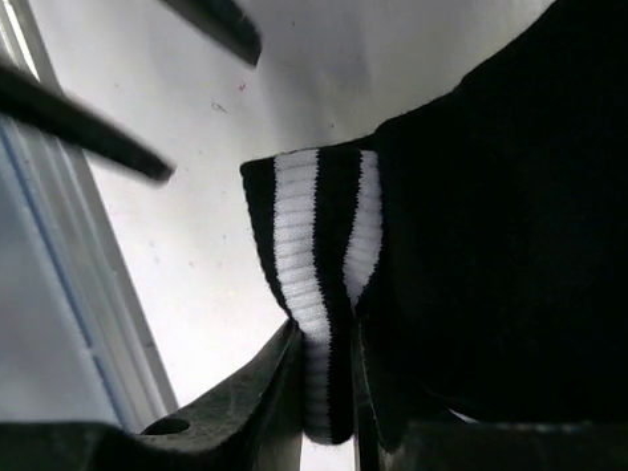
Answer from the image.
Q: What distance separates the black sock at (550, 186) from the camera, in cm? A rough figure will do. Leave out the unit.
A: 11
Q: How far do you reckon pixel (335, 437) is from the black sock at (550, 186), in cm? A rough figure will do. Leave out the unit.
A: 8
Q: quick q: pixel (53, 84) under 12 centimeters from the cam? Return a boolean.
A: False
